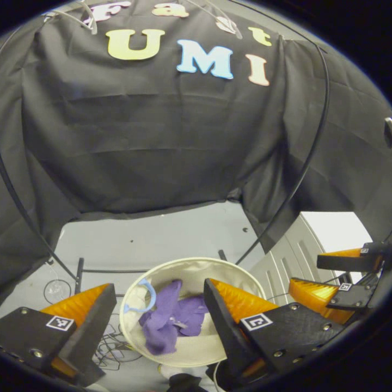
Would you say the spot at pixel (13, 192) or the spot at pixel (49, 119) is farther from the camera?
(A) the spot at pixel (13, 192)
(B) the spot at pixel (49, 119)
B
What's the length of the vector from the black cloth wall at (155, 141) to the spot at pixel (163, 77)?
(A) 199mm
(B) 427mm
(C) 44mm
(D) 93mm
B
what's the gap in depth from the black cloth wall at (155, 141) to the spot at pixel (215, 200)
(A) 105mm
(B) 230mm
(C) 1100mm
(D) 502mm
D
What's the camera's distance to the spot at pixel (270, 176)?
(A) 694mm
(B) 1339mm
B
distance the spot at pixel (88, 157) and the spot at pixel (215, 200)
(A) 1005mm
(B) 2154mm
A
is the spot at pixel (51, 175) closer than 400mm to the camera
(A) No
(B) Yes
A
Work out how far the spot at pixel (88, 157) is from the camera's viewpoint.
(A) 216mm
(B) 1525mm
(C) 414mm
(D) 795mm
D
